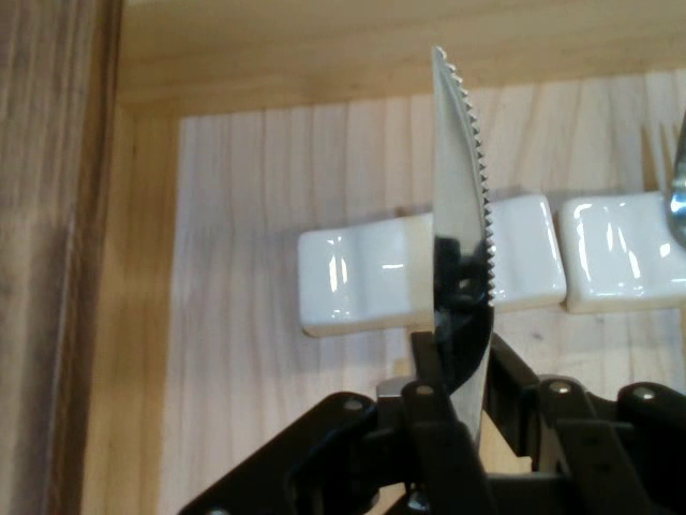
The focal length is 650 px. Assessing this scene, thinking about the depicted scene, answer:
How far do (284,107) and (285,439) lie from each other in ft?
0.752

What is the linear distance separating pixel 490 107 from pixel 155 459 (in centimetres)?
22.0

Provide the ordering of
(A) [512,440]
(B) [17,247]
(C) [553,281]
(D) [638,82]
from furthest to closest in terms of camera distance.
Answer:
(D) [638,82], (C) [553,281], (B) [17,247], (A) [512,440]

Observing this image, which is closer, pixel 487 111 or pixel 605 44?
pixel 605 44

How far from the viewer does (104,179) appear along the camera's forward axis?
210 mm

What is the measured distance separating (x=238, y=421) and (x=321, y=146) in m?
0.135

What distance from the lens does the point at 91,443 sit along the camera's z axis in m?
0.195

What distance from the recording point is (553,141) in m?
0.294

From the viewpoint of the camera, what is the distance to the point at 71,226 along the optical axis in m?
0.195

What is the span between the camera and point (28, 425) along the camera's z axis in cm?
18.2

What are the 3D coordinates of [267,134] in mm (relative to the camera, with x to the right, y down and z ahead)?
(-38, -61, 322)

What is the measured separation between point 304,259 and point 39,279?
4.65 inches

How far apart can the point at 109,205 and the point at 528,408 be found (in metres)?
0.145

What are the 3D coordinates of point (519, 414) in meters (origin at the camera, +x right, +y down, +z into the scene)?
(0.039, 0.035, 0.145)

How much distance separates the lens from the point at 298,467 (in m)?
0.112

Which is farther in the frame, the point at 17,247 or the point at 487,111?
the point at 487,111

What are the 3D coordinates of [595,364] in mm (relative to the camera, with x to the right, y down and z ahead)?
(101, 43, 263)

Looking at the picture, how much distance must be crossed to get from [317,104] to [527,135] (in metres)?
0.101

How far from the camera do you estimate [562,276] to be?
10.39 inches

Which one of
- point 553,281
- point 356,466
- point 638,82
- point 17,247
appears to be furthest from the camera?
point 638,82

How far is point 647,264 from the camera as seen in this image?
0.258 metres

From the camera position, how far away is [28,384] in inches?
7.29
